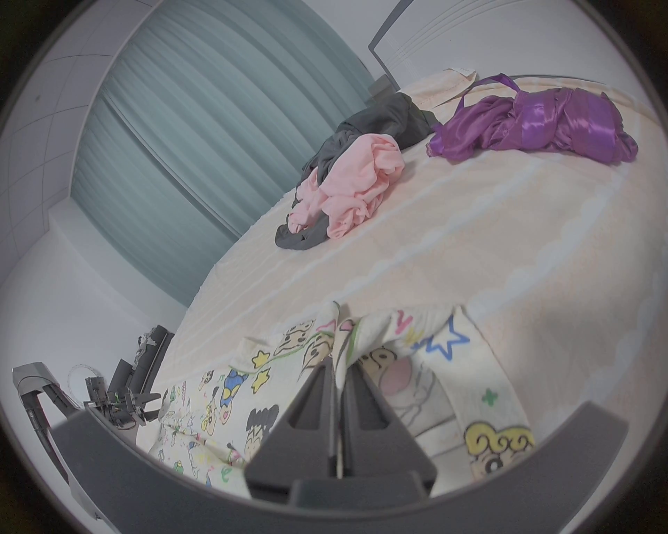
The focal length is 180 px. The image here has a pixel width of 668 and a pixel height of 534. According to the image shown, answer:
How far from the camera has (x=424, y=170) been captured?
22.6 centimetres

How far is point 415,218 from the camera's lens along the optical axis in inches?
6.99

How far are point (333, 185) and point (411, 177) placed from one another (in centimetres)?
11.7

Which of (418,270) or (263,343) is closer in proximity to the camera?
(418,270)

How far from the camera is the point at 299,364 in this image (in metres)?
0.116

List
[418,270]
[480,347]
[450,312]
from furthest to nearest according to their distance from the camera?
1. [418,270]
2. [450,312]
3. [480,347]

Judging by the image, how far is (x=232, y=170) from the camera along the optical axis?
1.248m

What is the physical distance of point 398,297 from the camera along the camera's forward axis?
0.134 meters

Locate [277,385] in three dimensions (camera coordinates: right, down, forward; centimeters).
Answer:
(-4.1, 8.5, 11.4)

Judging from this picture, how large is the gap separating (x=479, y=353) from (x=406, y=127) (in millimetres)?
381

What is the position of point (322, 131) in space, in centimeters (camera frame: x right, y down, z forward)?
(-8.3, -102.4, 115.7)

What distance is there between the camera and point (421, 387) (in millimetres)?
85

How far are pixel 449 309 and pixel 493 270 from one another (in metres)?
0.041

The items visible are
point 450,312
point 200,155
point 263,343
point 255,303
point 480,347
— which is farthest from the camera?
point 200,155

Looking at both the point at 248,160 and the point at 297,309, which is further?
the point at 248,160

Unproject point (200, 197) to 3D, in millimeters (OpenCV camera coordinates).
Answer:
(-1192, -634, 1324)

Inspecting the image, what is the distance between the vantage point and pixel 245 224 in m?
1.542

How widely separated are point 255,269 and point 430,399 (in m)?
0.436

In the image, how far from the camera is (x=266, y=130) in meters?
1.105

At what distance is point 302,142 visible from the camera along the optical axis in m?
1.188

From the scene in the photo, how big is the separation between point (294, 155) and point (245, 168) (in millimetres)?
417

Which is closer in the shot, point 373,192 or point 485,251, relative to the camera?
point 485,251

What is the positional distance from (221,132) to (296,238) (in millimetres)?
1469
